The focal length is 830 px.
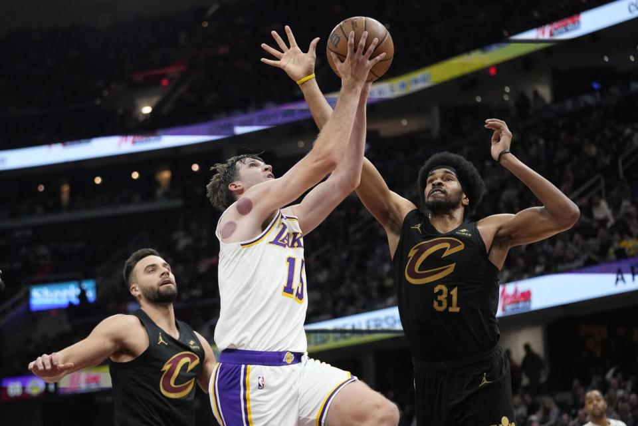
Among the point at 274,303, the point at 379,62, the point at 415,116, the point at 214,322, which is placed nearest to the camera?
the point at 274,303

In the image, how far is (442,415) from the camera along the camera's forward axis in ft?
17.2

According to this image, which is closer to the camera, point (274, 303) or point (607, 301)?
point (274, 303)

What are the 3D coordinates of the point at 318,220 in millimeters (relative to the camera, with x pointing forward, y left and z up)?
(5000, 6, -46)

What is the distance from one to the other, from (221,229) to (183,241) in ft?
77.5

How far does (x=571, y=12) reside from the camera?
2139cm

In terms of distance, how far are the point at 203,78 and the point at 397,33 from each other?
7974 mm

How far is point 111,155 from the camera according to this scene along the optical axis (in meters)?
29.1

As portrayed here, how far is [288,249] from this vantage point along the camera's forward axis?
4.60m

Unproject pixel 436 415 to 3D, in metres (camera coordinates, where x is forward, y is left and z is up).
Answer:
(5.27, -0.75, -1.28)

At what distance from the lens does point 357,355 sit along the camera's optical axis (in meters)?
22.7

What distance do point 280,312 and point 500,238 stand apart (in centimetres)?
184

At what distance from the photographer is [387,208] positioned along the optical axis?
579 cm

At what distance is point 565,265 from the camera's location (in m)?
16.5

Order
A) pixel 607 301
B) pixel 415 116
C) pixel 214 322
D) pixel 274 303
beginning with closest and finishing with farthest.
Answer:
pixel 274 303 < pixel 607 301 < pixel 214 322 < pixel 415 116

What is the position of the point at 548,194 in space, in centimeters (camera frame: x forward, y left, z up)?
(543, -150, 12)

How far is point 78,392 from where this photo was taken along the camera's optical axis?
22547 millimetres

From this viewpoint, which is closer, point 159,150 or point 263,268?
point 263,268

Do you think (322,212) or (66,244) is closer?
(322,212)

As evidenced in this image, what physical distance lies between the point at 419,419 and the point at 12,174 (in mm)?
29552

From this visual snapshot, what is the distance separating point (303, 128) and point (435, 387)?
950 inches

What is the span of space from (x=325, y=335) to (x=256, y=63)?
14244 millimetres

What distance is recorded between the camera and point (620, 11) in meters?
20.2
